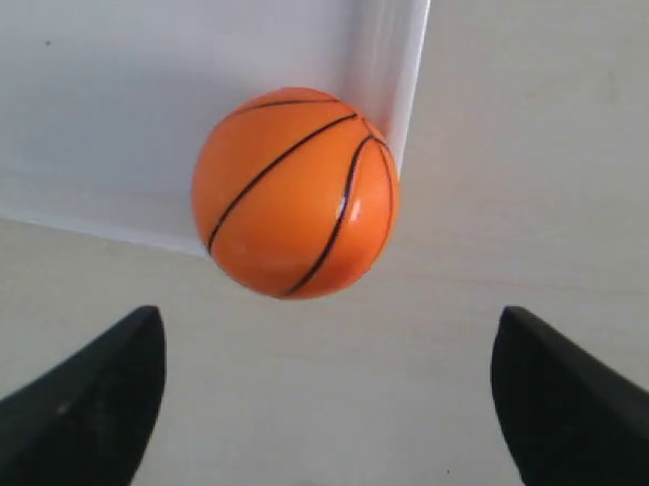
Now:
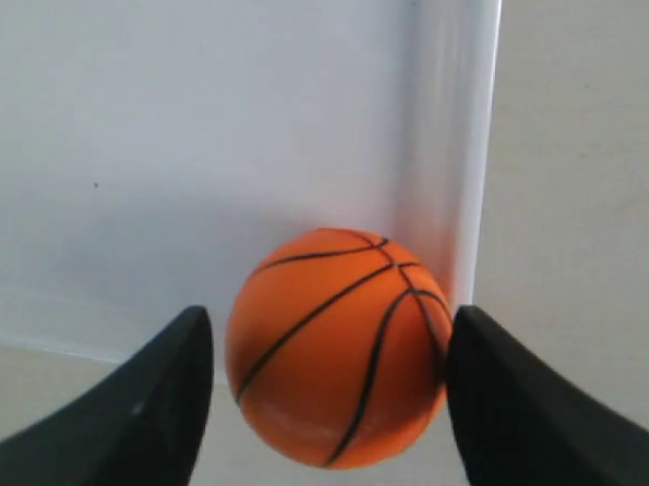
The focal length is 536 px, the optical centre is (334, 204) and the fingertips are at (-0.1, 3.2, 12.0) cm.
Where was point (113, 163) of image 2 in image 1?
[66, 23]
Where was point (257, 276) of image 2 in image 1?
[226, 123]
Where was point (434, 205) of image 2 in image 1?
[377, 76]
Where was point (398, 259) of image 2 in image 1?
[357, 113]
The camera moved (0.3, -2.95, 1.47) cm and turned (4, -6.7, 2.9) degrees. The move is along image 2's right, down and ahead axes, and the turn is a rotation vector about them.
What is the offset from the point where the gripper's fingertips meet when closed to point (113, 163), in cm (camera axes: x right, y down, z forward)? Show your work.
Same point in image 1: (66, 23)
Lens distortion: small
Corrected for the turn = (66, 23) rotated by (-4, 6.7, -2.9) degrees = (137, 83)
Shift in y = 83 - 163 = -80 px
Pixels from centre = 83 - 204 = -121 px
Depth = (focal length * move down - pixels from centre * move ahead) / shift = (536 * (-2.95) - (-121) * 1.47) / (-80) = (-1581.2 - (-177.87)) / (-80) = -1403.33 / (-80) = 17.5 cm
Right of the camera = (x - centre x) * depth / focal length = (113 - 334) * 17.5 / 536 = -7.2 cm
Down from the camera = (y - centre y) * depth / focal length = (163 - 204) * 17.5 / 536 = -1.3 cm
From the fingertips = (right, down, depth) - fingertips = (-7.2, -1.3, 17.5) - (-0.1, 3.2, 12.0) = (-7.1, -4.5, 5.5) cm
Would closing now pinch that exact spot? no
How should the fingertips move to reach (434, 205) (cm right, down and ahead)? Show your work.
Same point in image 1: (377, 76)
Lens distortion: small
Corrected for the turn = (377, 76) rotated by (-4, 6.7, -2.9) degrees = (434, 110)
Shift in y = 110 - 205 = -95 px
Pixels from centre = 110 - 204 = -94 px
Depth = (focal length * move down - pixels from centre * move ahead) / shift = (536 * (-2.95) - (-94) * 1.47) / (-95) = (-1581.2 - (-138.18)) / (-95) = -1443.02 / (-95) = 15.2 cm
Right of the camera = (x - centre x) * depth / focal length = (434 - 334) * 15.2 / 536 = 2.8 cm
Down from the camera = (y - centre y) * depth / focal length = (205 - 204) * 15.2 / 536 = 0.0 cm
From the fingertips = (right, down, depth) - fingertips = (2.8, 0.0, 15.2) - (-0.1, 3.2, 12.0) = (2.9, -3.2, 3.2) cm
Would closing now pinch that exact spot? no
